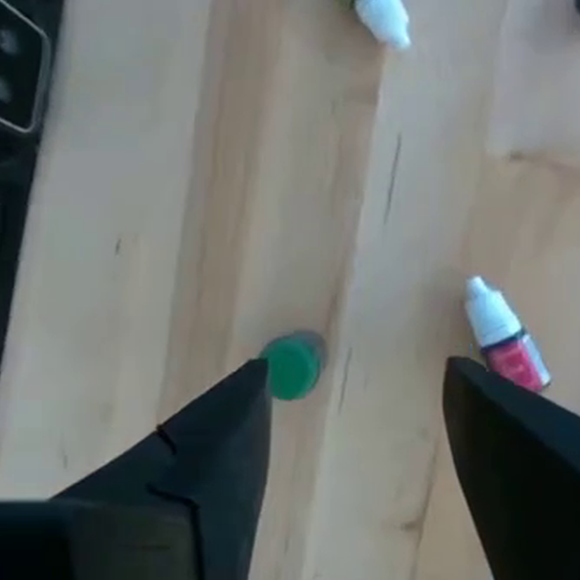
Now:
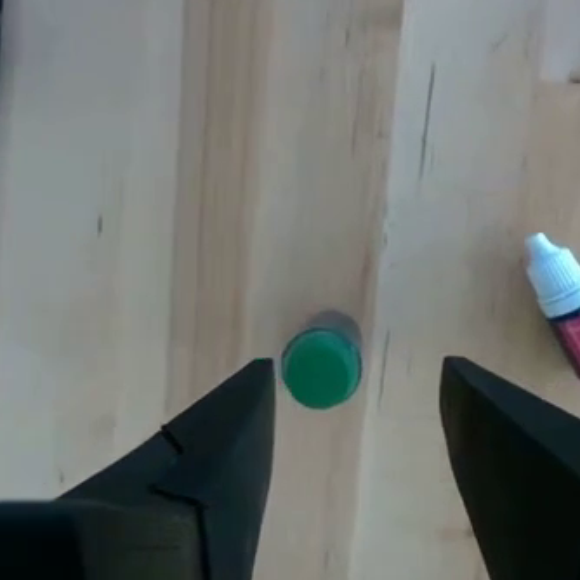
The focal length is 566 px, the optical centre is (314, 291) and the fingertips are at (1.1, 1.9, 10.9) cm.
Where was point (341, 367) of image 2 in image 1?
[304, 366]
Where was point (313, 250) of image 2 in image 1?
[293, 279]
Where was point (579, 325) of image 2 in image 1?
[504, 353]
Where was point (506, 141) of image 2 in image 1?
[456, 201]
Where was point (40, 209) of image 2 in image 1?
[70, 230]
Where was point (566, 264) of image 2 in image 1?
[497, 304]
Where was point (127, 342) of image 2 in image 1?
[132, 346]
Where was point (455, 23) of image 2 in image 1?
[421, 103]
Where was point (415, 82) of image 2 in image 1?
[385, 147]
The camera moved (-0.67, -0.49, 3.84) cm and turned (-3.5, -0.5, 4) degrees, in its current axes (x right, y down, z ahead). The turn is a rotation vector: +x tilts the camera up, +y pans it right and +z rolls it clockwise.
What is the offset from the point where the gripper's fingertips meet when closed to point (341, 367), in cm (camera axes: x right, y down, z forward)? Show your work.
In image 1: (304, 366)
Lens distortion: small
With the camera's turn undone = (304, 366) rotated by (3.5, 0.5, -4) degrees = (313, 331)
Shift in y = 331 − 367 = -36 px
Pixels from centre = 331 − 291 = 40 px
Depth = (focal length × move down − pixels from centre × move ahead) ÷ shift = (566 × (-0.49) − 40 × 3.84) ÷ (-36) = (-277.34 − 153.6) ÷ (-36) = -430.94 ÷ (-36) = 12.0 cm
Right of the camera = (x − centre x) × depth ÷ focal length = (341 − 314) × 12.0 ÷ 566 = 0.6 cm
Down from the camera = (y − centre y) × depth ÷ focal length = (367 − 291) × 12.0 ÷ 566 = 1.6 cm
Offset = (right, down, depth) − fingertips = (0.6, 1.6, 12.0) − (1.1, 1.9, 10.9) = (-0.5, -0.3, 1.1) cm
If I closed now, would that point be between the fingertips? maybe
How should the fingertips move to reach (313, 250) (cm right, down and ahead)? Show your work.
In image 1: (293, 279)
Lens distortion: small
With the camera's turn undone = (293, 279) rotated by (3.5, 0.5, -4) degrees = (296, 246)
Shift in x = 296 − 313 = -17 px
Pixels from centre = 296 − 314 = -18 px
Depth = (focal length × move right − pixels from centre × move ahead) ÷ shift = (566 × (-0.67) − (-18) × 3.84) ÷ (-17) = (-379.22 − (-69.12)) ÷ (-17) = -310.1 ÷ (-17) = 18.2 cm
Right of the camera = (x − centre x) × depth ÷ focal length = (313 − 314) × 18.2 ÷ 566 = 0.0 cm
Down from the camera = (y − centre y) × depth ÷ focal length = (250 − 291) × 18.2 ÷ 566 = -1.3 cm
Offset = (right, down, depth) − fingertips = (0.0, -1.3, 18.2) − (1.1, 1.9, 10.9) = (-1.1, -3.2, 7.3) cm
If I closed now, would that point be between the fingertips? no
